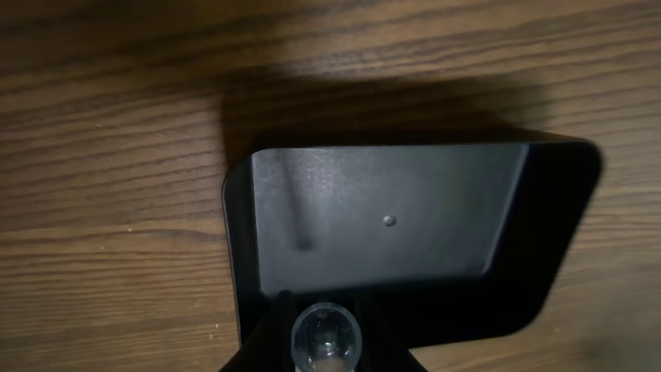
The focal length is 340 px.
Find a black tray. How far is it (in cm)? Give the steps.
Pixel: (426, 226)
Opposite edges: (409, 144), (422, 345)
Apparent span = √((422 − 409)² + (345 − 144)²) = 201 px
Physical span ≈ 12.1 cm
Distance from the camera = focal length × physical span ÷ apparent span = 340 × 12.1 ÷ 201 = 20.5 cm
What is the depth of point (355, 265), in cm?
21.7
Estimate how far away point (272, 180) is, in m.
0.181
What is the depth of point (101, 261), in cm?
18.8
